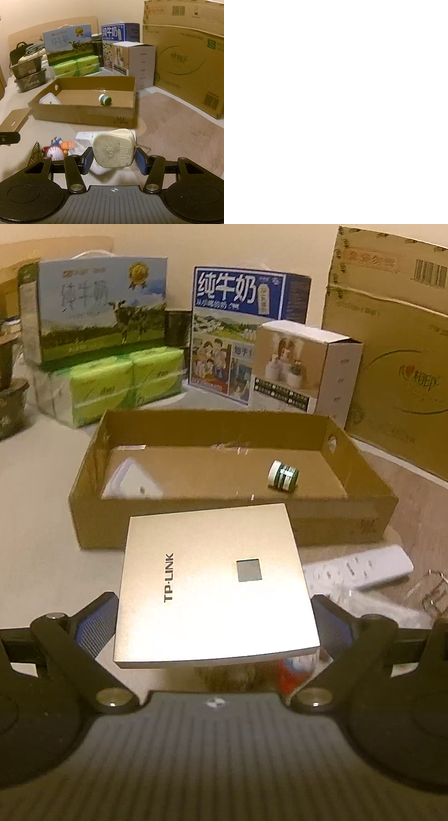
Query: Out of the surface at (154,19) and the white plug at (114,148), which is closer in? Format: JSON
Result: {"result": "white plug at (114,148)"}
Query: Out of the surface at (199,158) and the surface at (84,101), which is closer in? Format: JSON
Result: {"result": "surface at (199,158)"}
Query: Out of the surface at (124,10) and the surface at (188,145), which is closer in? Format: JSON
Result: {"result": "surface at (188,145)"}
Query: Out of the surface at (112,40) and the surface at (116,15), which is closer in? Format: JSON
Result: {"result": "surface at (112,40)"}
